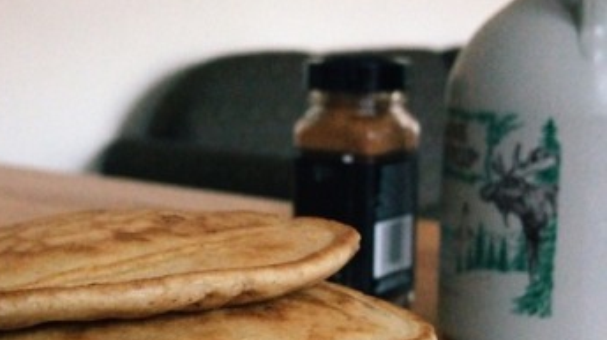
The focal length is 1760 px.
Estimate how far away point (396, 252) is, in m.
0.68
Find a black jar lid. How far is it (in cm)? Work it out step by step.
Position in the image: (357, 73)
Edges: (306, 71), (406, 73)
Size in the image = sqrt((406 - 306)**2 + (73 - 71)**2) = 100 px
True size ~ 3.8 cm
Depth = focal length * true size / size in the image = 1760 * 3.8 / 100 = 66.9 cm
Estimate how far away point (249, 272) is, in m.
0.47
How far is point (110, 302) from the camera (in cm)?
45.8
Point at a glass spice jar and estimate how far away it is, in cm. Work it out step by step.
Position in the image: (362, 166)
Edges: (343, 53), (385, 298)
Size in the image = sqrt((385 - 343)**2 + (298 - 53)**2) = 249 px
True size ~ 9.4 cm
Depth = focal length * true size / size in the image = 1760 * 9.4 / 249 = 66.4 cm
